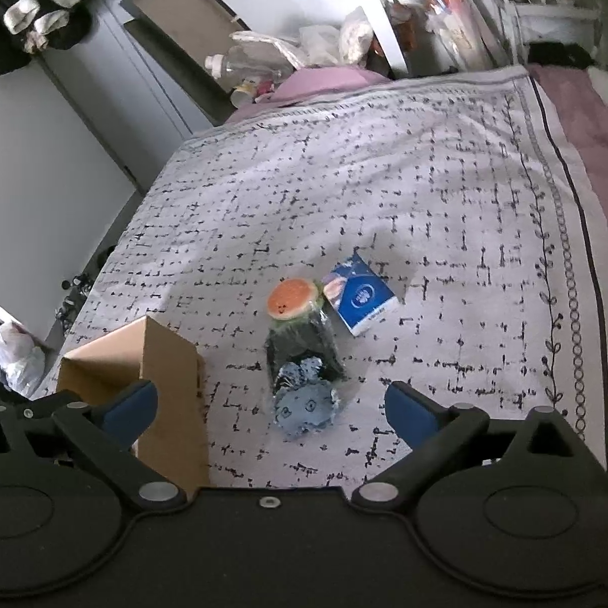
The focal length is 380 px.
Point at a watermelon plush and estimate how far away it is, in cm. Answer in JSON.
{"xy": [291, 299], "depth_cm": 37.3}
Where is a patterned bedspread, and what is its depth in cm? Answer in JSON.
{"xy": [434, 187], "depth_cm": 40.8}
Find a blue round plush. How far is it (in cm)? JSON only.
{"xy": [304, 409], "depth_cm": 30.6}
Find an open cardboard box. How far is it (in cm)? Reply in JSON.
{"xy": [174, 373], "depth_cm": 35.4}
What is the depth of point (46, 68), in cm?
126.2
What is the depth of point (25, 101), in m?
1.22
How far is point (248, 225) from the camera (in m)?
0.54
